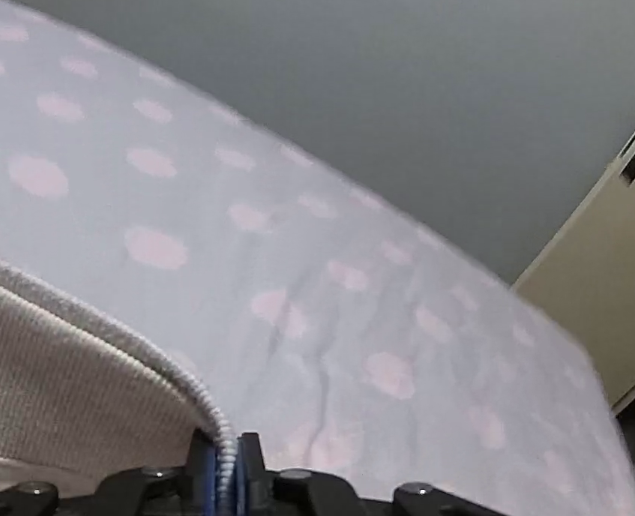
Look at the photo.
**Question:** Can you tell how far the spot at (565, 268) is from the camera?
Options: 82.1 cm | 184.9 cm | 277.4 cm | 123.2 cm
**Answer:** 184.9 cm

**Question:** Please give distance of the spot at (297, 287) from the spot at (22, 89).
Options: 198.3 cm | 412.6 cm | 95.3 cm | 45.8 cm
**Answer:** 45.8 cm

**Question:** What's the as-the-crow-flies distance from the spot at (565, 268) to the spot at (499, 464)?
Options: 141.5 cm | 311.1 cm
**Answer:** 141.5 cm

